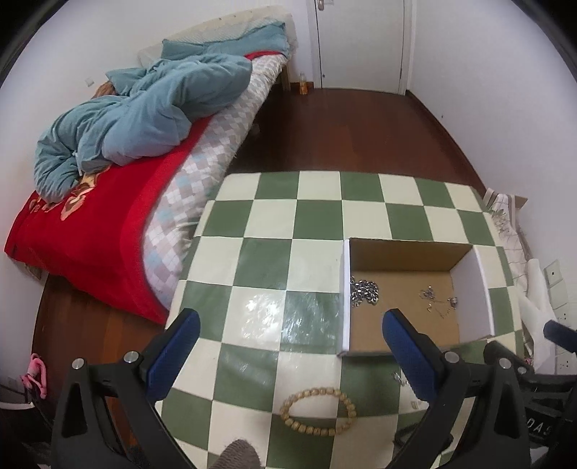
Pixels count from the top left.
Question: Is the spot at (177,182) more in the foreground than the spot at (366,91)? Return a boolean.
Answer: True

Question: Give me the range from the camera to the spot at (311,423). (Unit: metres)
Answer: 0.194

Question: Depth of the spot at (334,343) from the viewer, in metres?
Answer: 0.245

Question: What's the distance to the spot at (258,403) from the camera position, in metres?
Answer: 0.212

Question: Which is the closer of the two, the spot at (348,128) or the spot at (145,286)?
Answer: spot at (145,286)

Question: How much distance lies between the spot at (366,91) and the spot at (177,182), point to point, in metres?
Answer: 2.148

